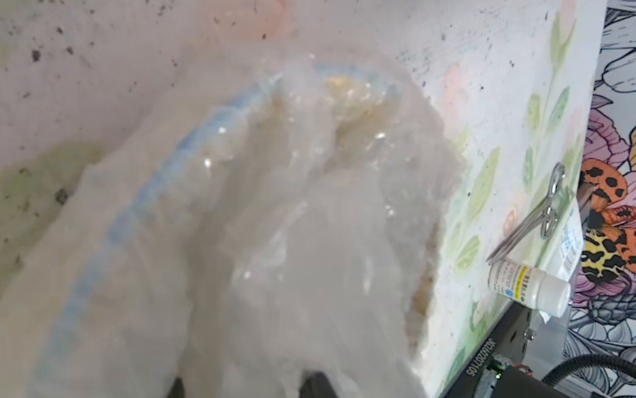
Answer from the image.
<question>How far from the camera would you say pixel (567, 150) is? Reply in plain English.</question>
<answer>That's 47.8 cm.</answer>
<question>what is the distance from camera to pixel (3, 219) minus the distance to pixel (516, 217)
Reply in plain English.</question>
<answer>Around -31.0 cm, I think.</answer>
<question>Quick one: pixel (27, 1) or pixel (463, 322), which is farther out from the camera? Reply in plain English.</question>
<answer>Pixel (463, 322) is the more distant one.</answer>
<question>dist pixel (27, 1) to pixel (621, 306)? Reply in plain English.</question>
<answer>The distance is about 74.3 cm.</answer>
